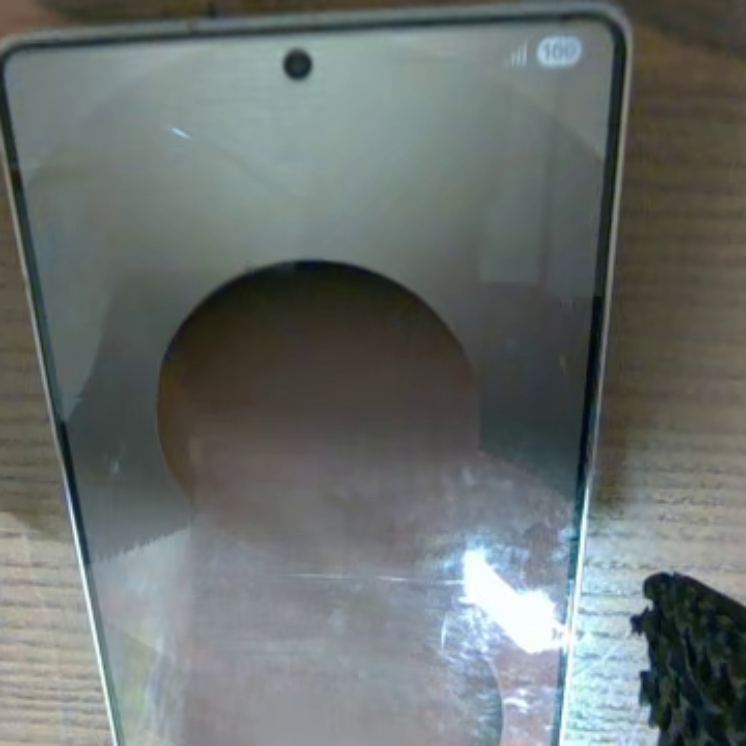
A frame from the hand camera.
how far to strafe and how far to raise or lower to aim at the phone located at 313,185
I need it in cm. Round it. Answer in a sentence.
Answer:
In the plane perpendicular to the gripper's axis, the tool must move to align with the phone located at 313,185 by 0cm left and 5cm up.
Is the phone located at 313,185 beyond where the jaws end up after a 1cm advance along their pointing direction?
Answer:
Yes.
